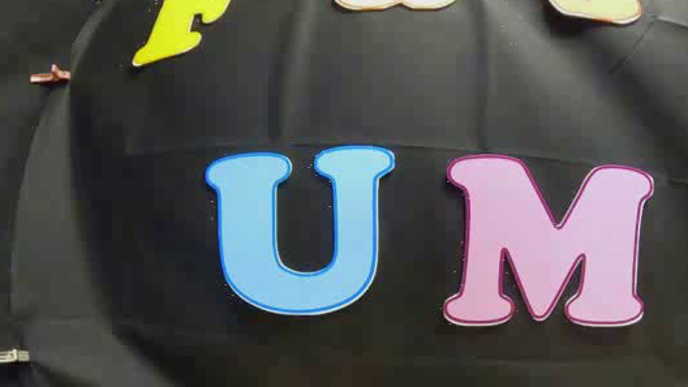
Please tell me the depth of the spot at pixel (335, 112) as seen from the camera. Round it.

Roughly 73 centimeters.

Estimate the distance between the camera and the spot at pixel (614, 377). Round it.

Roughly 55 centimeters.

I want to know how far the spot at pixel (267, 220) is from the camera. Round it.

Roughly 72 centimeters.

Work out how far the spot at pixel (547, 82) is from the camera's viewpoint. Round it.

Roughly 64 centimeters.

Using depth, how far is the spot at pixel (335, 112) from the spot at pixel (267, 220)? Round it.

Roughly 24 centimeters.

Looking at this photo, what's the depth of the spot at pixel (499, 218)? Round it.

Roughly 63 centimeters.

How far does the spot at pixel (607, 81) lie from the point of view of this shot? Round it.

Roughly 62 centimeters.

